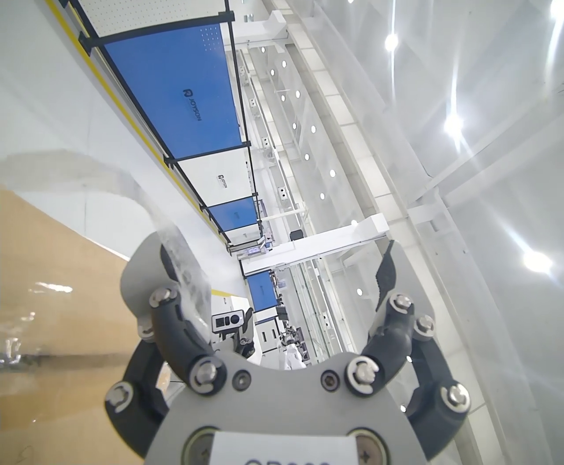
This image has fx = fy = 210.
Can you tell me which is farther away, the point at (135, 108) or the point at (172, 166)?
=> the point at (172, 166)
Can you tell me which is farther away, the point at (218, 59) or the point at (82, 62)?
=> the point at (218, 59)
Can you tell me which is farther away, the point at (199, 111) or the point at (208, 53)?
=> the point at (199, 111)
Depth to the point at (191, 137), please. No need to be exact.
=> 250 cm
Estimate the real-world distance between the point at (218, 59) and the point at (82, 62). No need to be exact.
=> 104 cm
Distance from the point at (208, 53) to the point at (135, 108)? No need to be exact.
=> 93 cm
